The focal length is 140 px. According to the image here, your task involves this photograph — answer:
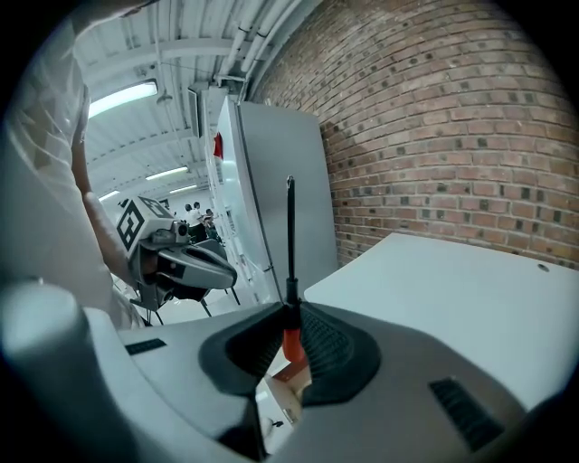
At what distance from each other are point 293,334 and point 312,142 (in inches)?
34.80

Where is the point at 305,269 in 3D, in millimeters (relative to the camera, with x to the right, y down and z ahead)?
(84, 197, 803)

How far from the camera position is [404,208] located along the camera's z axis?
0.546 meters

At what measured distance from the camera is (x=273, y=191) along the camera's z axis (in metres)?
0.622

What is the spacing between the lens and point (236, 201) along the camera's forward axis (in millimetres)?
679

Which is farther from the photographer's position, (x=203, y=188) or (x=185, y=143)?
(x=203, y=188)

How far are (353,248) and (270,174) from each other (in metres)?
0.709

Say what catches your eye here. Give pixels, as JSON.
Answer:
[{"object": "orange-red handle", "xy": [292, 345]}]

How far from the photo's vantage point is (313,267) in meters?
0.839

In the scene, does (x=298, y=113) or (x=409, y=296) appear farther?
(x=298, y=113)

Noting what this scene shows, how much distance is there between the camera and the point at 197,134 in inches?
78.33

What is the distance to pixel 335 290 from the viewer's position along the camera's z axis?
0.357 metres

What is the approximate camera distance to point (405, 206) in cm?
54.0

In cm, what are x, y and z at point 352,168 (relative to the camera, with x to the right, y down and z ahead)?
(35.9, -39.7, 71.9)

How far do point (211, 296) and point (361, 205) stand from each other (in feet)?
6.344

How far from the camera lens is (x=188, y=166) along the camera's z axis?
302.6 cm

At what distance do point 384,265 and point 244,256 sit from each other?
88.7 centimetres

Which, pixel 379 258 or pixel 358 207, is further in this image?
pixel 358 207
